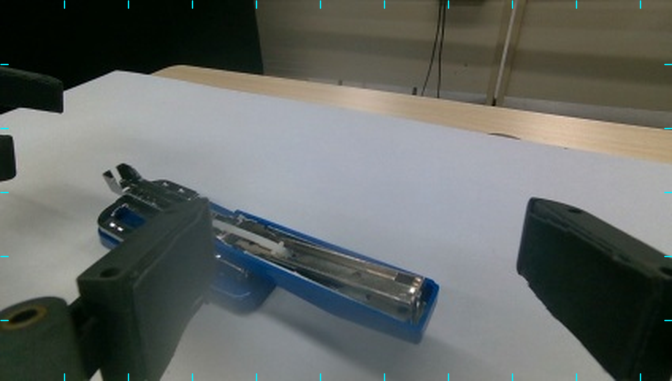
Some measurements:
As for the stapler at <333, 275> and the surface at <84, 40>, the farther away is the surface at <84, 40>.
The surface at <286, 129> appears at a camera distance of 326 millimetres.
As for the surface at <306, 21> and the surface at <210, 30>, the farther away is the surface at <306, 21>.
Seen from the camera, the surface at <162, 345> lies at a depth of 67 millimetres.
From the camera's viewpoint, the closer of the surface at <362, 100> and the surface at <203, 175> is the surface at <203, 175>.
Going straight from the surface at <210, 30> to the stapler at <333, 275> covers 1126 millimetres.
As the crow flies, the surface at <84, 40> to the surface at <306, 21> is 880 millimetres.
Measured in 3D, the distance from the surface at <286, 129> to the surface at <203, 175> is 90 millimetres.
